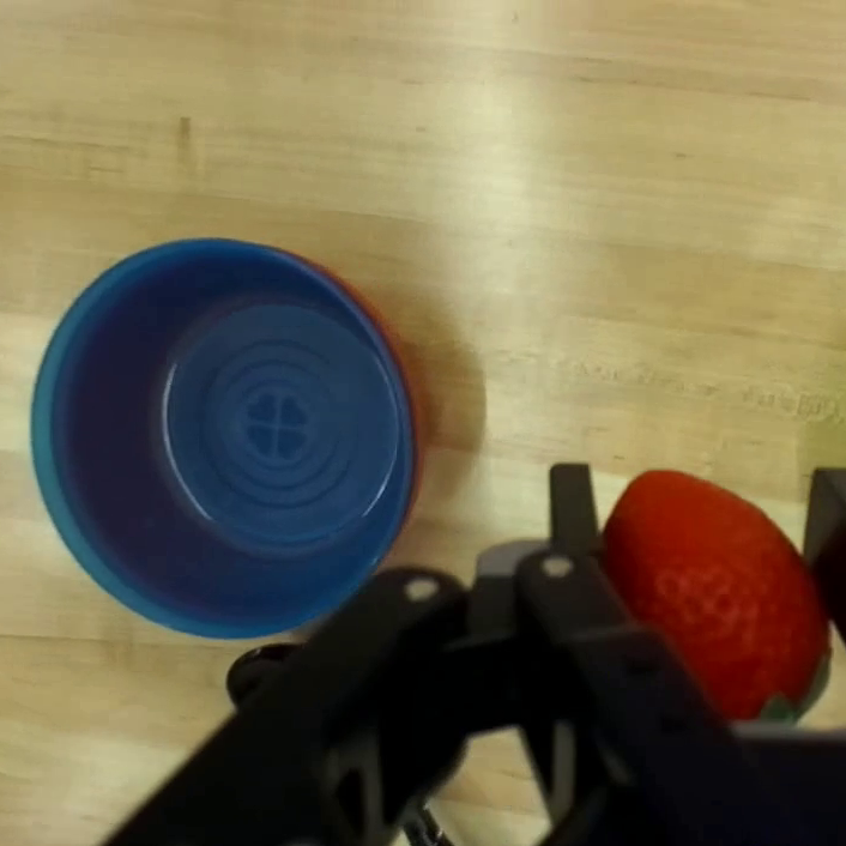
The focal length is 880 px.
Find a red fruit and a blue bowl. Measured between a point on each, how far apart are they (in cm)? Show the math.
Red fruit: pixel (701, 561), depth: about 14.8 cm
Blue bowl: pixel (228, 447), depth: about 30.5 cm
Difference across the image: about 13.8 cm
Depth difference = 30.5 - 14.8 = 15.7 cm
Total distance = sqrt(difference across the image^2 + depth difference^2) = sqrt(13.8^2 + 15.7^2) = 20.9 cm
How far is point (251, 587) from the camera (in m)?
0.286
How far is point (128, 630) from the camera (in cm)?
33.8
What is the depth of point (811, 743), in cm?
9.4
